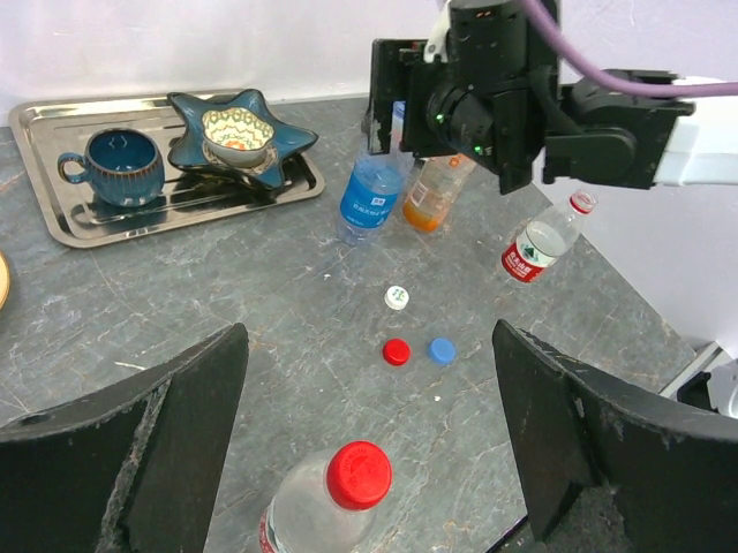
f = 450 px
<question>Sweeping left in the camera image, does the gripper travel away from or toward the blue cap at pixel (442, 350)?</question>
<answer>away from</answer>
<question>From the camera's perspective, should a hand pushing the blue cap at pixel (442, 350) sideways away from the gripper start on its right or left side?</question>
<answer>left</answer>
